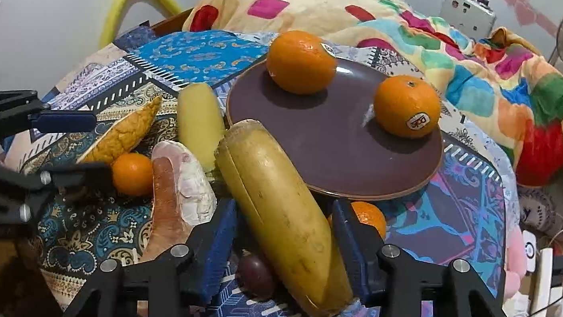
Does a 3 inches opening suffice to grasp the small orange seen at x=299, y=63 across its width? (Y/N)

Y

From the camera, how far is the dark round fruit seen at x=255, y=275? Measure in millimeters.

About 111 millimeters.

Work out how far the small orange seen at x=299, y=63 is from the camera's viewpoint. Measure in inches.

Somewhere near 8.0 inches.

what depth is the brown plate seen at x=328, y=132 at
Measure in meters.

Depth: 0.208 meters.

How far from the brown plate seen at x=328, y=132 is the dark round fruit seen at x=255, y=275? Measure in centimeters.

Estimated: 13.3 centimeters.

